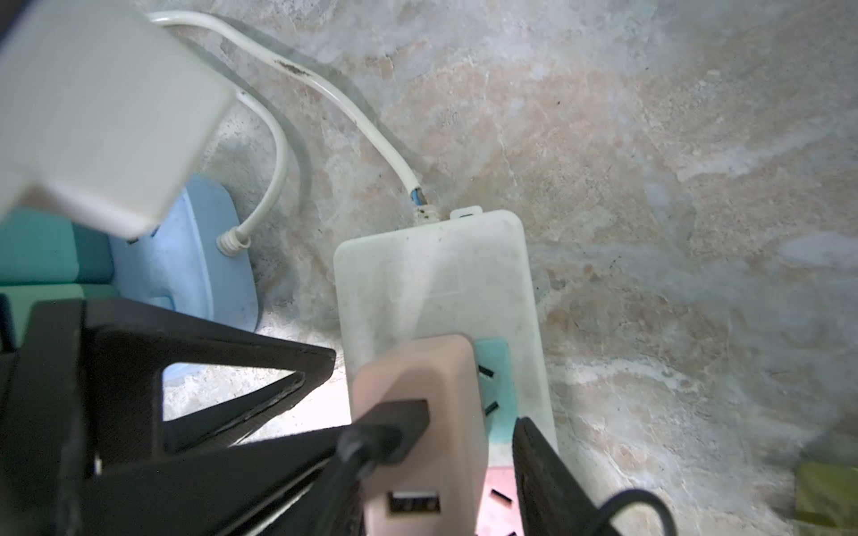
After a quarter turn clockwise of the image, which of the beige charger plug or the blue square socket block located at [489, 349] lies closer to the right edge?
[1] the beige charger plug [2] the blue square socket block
[2]
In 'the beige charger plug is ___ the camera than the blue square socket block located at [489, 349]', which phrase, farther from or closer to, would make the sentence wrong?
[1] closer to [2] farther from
[2]
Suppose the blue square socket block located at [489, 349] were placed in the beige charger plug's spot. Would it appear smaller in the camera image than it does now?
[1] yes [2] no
[2]
